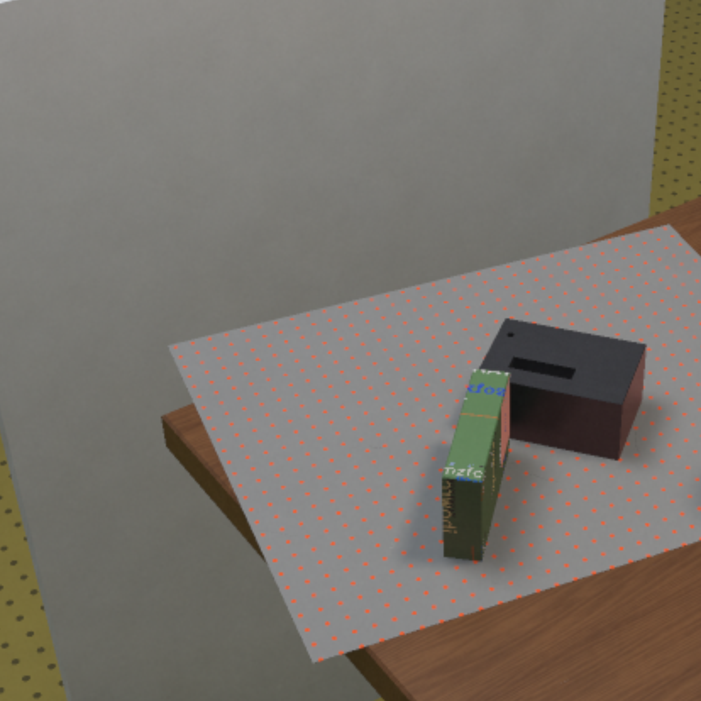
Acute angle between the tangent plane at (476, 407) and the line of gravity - 90 degrees
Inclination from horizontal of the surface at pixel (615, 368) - 0 degrees
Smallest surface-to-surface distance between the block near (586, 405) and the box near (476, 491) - 12 millimeters
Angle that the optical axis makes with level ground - 37 degrees
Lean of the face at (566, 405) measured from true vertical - 0 degrees
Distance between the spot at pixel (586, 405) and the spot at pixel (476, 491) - 119 millimeters
